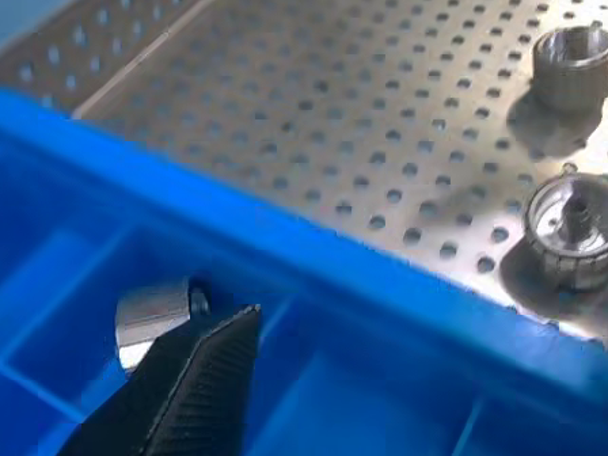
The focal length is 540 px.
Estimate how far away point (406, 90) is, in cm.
25.5
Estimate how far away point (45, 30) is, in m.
0.24
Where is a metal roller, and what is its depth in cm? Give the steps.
Position in the image: (573, 57)
Edge pixels: (576, 27), (576, 110)
Span in pixels = 110 − 27 = 83 px
Physical span ≈ 3.8 cm
Depth = focal length × physical span ÷ span in pixels = 540 × 3.8 ÷ 83 = 24.7 cm
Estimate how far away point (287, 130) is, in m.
0.24
